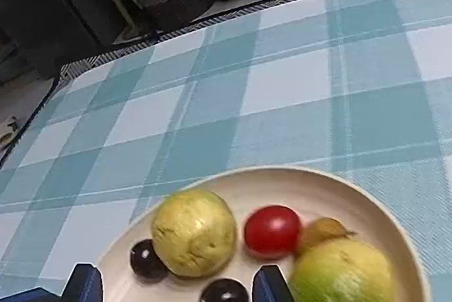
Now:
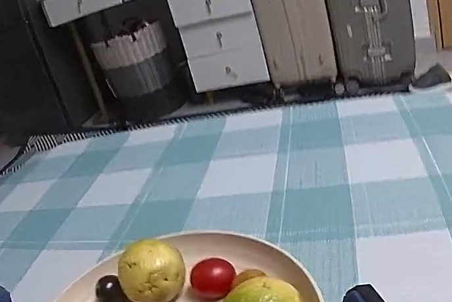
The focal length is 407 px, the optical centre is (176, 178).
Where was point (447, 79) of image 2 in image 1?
out of view
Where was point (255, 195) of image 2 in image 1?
[310, 105]
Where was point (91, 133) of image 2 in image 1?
[120, 52]
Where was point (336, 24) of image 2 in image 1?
out of view
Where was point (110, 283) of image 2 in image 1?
[146, 251]
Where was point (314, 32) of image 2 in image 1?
out of view
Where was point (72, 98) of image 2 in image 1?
[96, 18]
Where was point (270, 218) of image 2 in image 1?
[333, 135]
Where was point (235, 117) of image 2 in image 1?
[270, 10]
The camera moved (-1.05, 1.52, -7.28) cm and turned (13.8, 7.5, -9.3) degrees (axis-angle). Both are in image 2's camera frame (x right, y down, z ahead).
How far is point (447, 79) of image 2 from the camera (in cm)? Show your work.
In image 1: out of view, so can't triangulate
Depth by eye ≈ 132.3 cm
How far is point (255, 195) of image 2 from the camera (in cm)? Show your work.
In image 1: (310, 105)
Lens distortion: too large to triangulate
Depth by eye ≈ 37.9 cm
